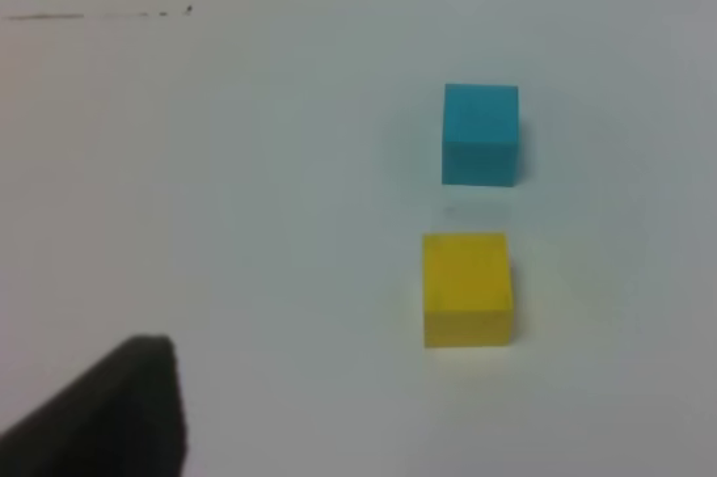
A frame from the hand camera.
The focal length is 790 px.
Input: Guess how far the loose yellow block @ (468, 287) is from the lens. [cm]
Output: 35.9cm.
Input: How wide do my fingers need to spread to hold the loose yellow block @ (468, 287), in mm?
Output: 40mm.
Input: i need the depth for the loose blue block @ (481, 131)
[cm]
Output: 41.0cm.
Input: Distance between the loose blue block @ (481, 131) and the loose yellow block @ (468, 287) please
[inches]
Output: 3.5in.
